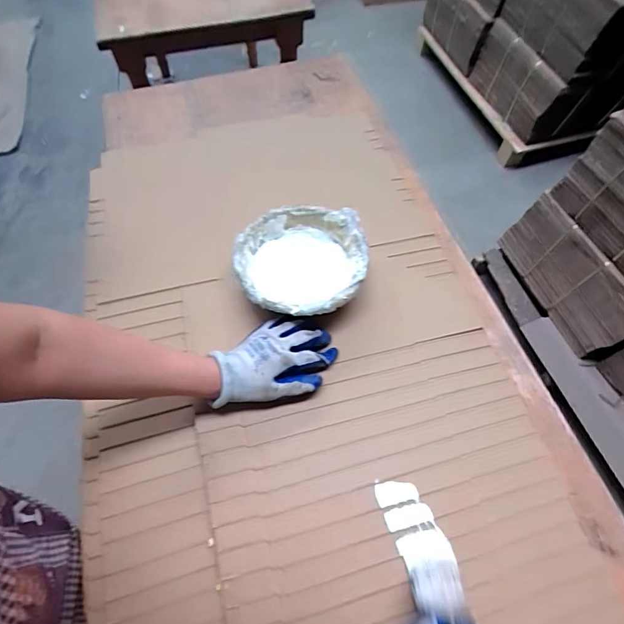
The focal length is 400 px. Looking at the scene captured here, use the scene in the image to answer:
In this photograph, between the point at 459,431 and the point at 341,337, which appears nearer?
the point at 459,431

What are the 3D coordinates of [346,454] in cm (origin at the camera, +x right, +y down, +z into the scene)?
(4.4, 18.2, 52.1)

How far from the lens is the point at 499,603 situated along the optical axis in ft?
1.540

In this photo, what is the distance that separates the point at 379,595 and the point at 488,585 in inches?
5.06

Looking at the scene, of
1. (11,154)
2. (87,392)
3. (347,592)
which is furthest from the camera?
(11,154)

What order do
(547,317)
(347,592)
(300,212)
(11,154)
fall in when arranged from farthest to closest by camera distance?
(11,154), (547,317), (300,212), (347,592)

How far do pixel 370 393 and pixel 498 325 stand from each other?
0.266 meters

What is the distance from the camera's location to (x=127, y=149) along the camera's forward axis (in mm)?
849

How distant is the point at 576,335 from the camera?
1338 millimetres

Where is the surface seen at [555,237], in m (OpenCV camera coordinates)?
(0.791, -0.243, 1.334)

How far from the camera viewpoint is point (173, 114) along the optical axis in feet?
3.131

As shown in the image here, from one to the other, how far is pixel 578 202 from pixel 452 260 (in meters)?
0.803

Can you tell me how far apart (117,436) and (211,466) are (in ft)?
0.461

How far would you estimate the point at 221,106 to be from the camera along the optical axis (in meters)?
0.877

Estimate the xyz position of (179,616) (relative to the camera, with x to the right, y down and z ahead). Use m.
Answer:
(-0.151, 0.346, 0.459)

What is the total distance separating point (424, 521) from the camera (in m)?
0.492

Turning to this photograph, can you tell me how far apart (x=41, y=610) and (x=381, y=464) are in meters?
0.402

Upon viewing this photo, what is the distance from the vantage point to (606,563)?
495mm

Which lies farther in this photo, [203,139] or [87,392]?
[203,139]

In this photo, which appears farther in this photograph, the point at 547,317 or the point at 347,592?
the point at 547,317

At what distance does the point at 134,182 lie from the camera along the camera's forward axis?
2.958 feet

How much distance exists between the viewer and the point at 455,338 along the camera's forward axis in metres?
0.598

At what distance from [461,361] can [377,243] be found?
239mm
